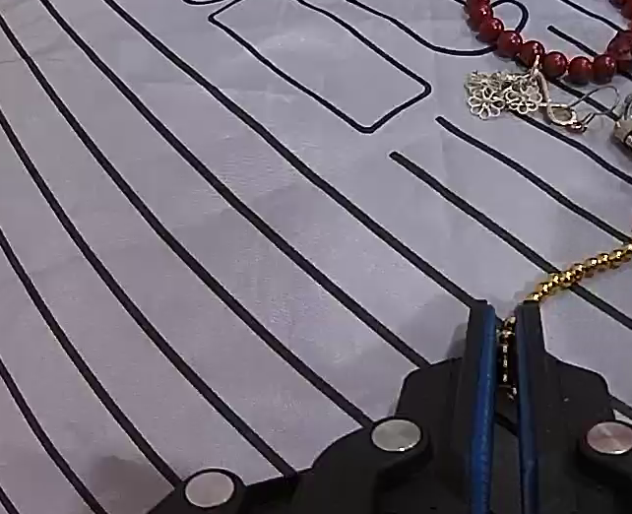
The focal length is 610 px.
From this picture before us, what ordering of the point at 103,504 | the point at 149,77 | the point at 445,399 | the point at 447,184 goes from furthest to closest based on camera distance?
the point at 149,77 → the point at 447,184 → the point at 103,504 → the point at 445,399

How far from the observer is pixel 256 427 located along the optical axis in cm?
12.4

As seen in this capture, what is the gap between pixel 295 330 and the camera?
134 millimetres

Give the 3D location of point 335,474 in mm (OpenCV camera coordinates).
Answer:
(1, 27, 73)

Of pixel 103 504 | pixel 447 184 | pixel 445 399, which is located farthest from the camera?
pixel 447 184

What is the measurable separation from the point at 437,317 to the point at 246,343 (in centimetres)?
4.3

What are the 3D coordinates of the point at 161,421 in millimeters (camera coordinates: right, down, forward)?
(-35, 36, 127)

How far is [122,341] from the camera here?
13.8cm

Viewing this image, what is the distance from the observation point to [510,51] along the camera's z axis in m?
0.168

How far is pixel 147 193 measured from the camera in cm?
15.8

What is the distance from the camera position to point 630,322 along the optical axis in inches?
4.87

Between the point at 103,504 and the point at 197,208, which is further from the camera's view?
the point at 197,208

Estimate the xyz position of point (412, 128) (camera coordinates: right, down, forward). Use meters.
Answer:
(0.026, -0.034, 0.159)

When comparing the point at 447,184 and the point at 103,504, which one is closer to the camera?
the point at 103,504

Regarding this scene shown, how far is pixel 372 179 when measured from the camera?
15.2 cm

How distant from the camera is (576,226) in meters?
0.138

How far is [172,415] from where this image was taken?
0.419 ft

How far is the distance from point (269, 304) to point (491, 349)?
0.178ft

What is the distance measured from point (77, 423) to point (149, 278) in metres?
0.040

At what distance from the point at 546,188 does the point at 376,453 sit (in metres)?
0.095

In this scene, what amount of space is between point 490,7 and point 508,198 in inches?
2.84

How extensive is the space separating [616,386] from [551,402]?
1.73 inches

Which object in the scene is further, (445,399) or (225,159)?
(225,159)
